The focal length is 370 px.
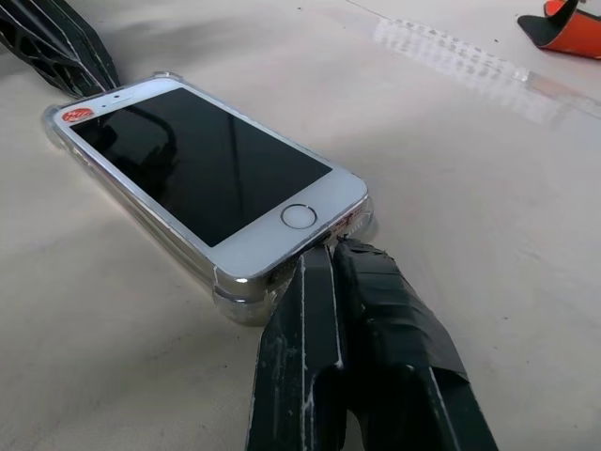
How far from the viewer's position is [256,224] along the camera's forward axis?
4.11 inches

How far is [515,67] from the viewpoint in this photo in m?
0.229

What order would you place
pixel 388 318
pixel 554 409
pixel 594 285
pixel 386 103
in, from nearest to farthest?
1. pixel 388 318
2. pixel 554 409
3. pixel 594 285
4. pixel 386 103

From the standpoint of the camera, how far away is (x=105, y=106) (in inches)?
5.79

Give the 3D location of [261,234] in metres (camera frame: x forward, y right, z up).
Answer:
(0.102, -0.009, -0.003)

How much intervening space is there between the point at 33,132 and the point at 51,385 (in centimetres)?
11.7

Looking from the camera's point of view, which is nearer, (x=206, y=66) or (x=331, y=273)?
(x=331, y=273)

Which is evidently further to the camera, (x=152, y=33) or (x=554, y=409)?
(x=152, y=33)

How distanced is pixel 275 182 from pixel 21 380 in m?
0.082

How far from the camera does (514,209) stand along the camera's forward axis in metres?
0.135

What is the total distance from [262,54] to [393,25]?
4.29 inches

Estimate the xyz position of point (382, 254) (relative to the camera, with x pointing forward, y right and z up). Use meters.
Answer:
(0.080, 0.019, -0.006)

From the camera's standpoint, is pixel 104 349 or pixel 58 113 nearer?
pixel 104 349

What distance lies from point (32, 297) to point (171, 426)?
2.19 inches

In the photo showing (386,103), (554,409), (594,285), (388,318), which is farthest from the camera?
(386,103)

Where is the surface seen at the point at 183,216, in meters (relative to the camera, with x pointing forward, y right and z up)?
(0.106, -0.032, 0.002)

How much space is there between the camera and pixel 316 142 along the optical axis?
0.155 m

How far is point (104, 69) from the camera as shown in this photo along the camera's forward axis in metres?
0.160

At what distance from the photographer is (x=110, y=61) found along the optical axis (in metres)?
0.166

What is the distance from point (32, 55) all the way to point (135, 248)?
4.30 inches

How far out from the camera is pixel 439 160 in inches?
6.03

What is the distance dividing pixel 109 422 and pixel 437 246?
102mm

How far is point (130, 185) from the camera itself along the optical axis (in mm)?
114
